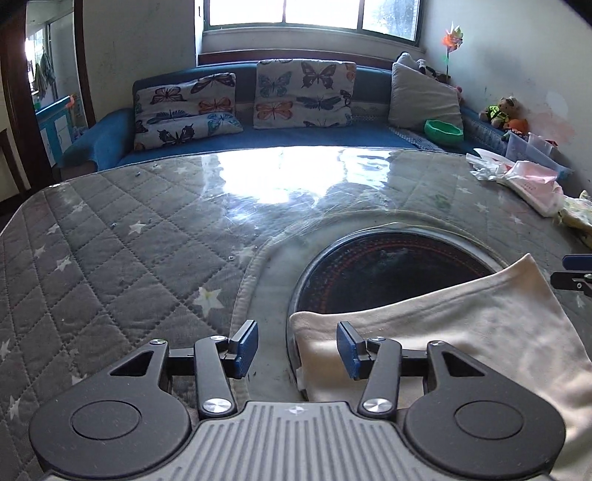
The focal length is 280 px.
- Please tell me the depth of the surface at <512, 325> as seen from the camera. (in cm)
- 19.4 cm
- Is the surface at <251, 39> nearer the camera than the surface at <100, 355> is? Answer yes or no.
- no
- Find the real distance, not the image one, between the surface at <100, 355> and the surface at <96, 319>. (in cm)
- 3.7 cm
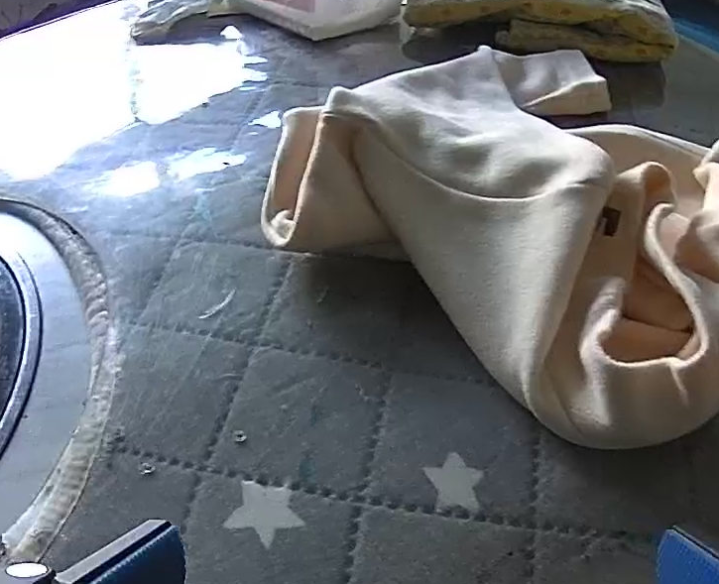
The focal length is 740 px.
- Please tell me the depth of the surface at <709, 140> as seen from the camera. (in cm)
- 38.3 cm
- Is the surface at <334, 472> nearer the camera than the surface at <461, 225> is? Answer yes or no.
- yes
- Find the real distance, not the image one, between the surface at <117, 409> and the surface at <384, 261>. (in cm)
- 12.2 cm
